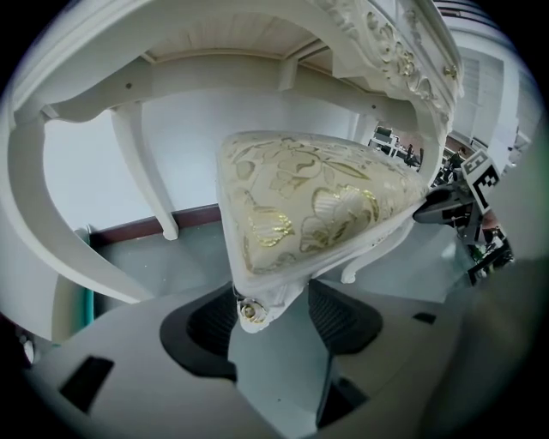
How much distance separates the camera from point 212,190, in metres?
0.529 metres.

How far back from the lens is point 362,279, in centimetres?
44.5 centimetres.

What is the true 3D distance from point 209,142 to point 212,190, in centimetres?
20.7 centimetres.

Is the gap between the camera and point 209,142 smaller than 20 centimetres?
No.

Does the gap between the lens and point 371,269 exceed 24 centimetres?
Yes.

